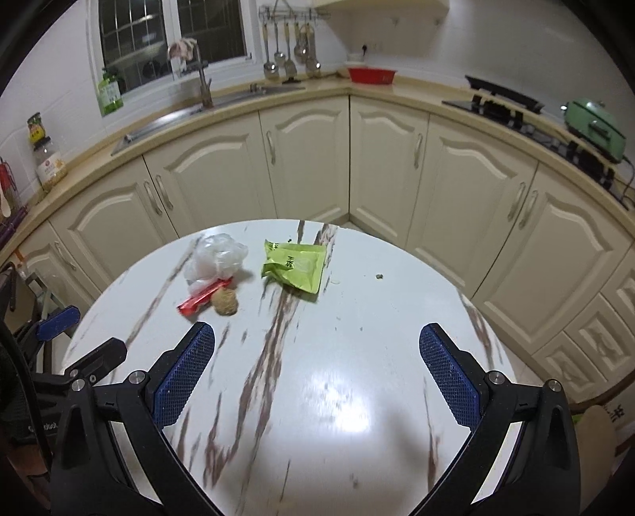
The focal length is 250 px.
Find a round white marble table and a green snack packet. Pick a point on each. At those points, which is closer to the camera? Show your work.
Round white marble table: at (357, 357), depth ≈ 20.3 cm
Green snack packet: at (295, 266), depth ≈ 25.9 cm
Depths: 20.3 < 25.9
Closer to the camera: round white marble table
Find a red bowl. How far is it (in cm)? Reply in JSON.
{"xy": [372, 74], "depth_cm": 90.3}
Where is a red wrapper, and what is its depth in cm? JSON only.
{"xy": [202, 298], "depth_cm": 24.4}
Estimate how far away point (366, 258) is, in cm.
28.7
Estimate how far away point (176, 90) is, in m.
0.88
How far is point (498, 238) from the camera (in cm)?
66.7
